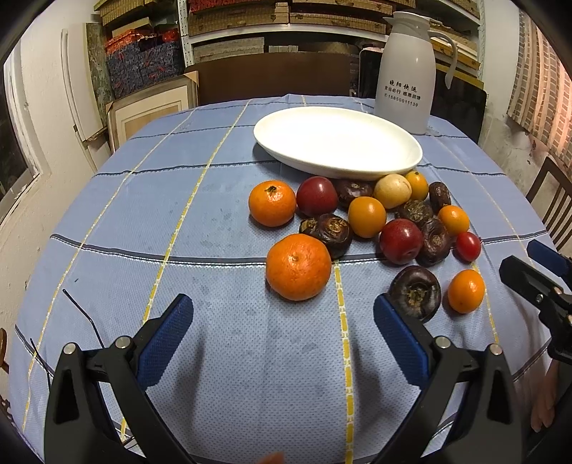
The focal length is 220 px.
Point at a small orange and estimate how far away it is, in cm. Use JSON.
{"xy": [299, 263], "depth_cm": 13.9}
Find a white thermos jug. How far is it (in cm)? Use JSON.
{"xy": [406, 82], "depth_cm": 32.1}
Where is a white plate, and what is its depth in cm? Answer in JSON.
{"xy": [320, 140], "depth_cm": 33.3}
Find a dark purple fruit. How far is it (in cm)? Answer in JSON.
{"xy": [414, 292], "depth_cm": 13.2}
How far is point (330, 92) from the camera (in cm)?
100.2
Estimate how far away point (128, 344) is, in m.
0.061
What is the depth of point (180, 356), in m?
0.130
